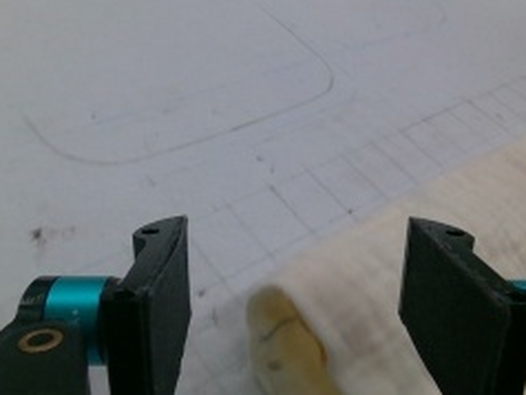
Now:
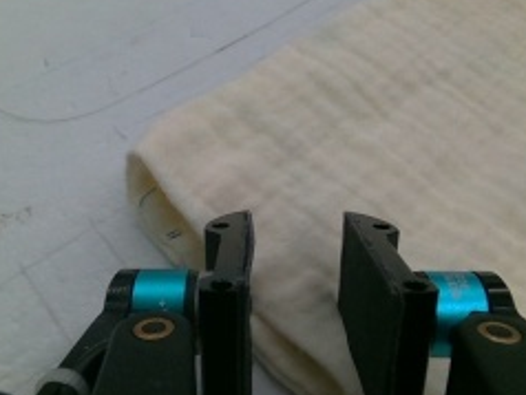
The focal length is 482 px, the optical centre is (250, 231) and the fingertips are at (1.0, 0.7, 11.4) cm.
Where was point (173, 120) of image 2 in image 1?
[195, 176]
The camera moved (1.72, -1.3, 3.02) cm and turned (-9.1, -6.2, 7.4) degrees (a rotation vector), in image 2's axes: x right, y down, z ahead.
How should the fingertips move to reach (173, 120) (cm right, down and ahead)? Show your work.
Same point in image 1: (195, 176)
Lens distortion: small
With the camera's turn undone = (195, 176) rotated by (9.1, 6.2, -7.4) degrees = (235, 102)
Parallax in x = 235 − 173 = 62 px
Pixels from centre = 235 − 250 = -15 px
Depth = (focal length × move right − pixels from centre × move ahead) ÷ parallax = (482 × 1.72 − (-15) × 3.02) ÷ 62 = (829.04 − (-45.3)) ÷ 62 = 874.34 ÷ 62 = 14.1 cm
Right of the camera = (x − centre x) × depth ÷ focal length = (173 − 250) × 14.1 ÷ 482 = -2.3 cm
Down from the camera = (y − centre y) × depth ÷ focal length = (120 − 231) × 14.1 ÷ 482 = -3.2 cm
Offset = (right, down, depth) − fingertips = (-2.3, -3.2, 14.1) − (1.0, 0.7, 11.4) = (-3.3, -3.9, 2.7) cm
Between the fingers? no
